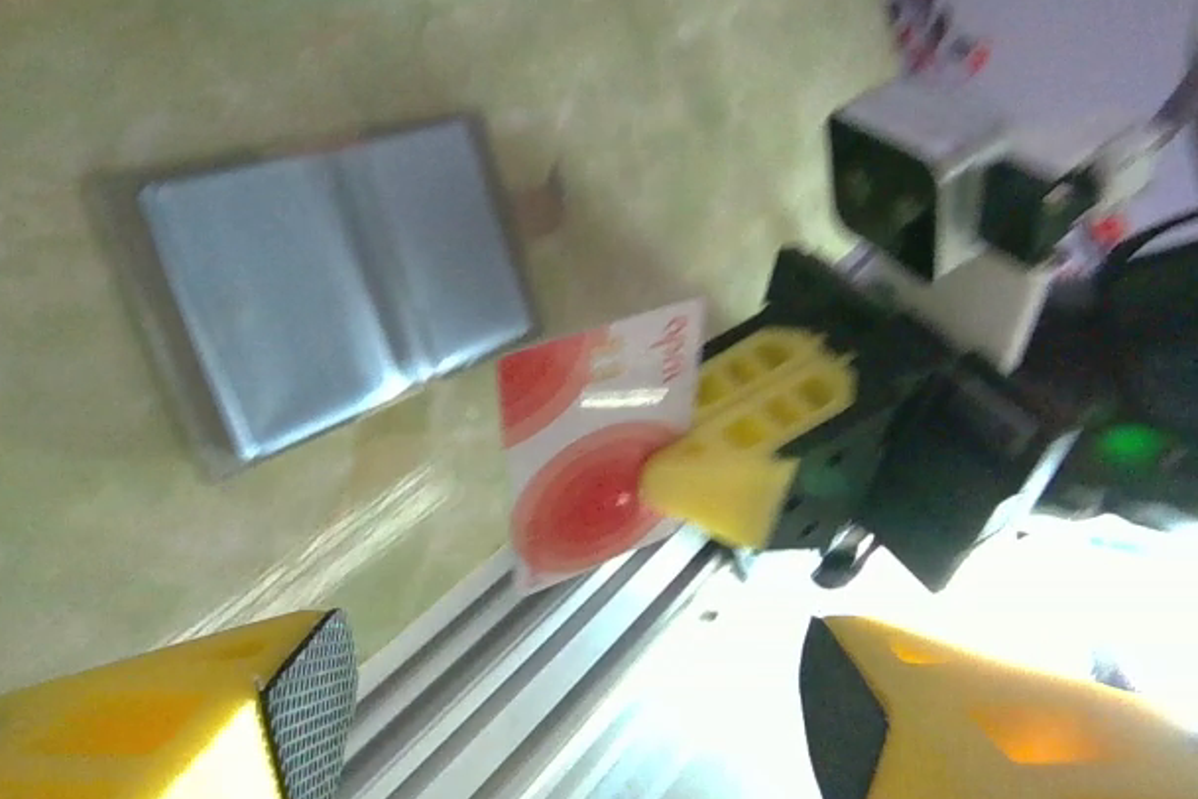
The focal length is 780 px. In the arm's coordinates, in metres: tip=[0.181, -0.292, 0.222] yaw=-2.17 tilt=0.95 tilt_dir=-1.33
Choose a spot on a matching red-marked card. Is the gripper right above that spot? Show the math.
Matching red-marked card: pixel (600, 398)
Spot straight below the gripper: (145, 514)
Gap right in the image ≈ 0.063 m
Gap up in the image ≈ 0.033 m
Image right, in the arm's axes = (cos(yaw), sin(yaw)) = (cos(-2.17), sin(-2.17)) = (-0.564, -0.826)
Image up, in the arm's axes = (-sin(yaw), cos(yaw)) = (0.826, -0.564)
Move = gap right · image right + gap up · image up = 0.063 · (-0.564, -0.826) + 0.033 · (0.826, -0.564) = (-0.008, -0.071) m
Goal = tip + move = (0.181, -0.292) + (-0.008, -0.071) = (0.173, -0.363) m
Distance to move = √((-0.008)² + (-0.071)²) = 0.071 m
Lined up (within 0.02 m)? 0.071 ≥ 0.02, so no
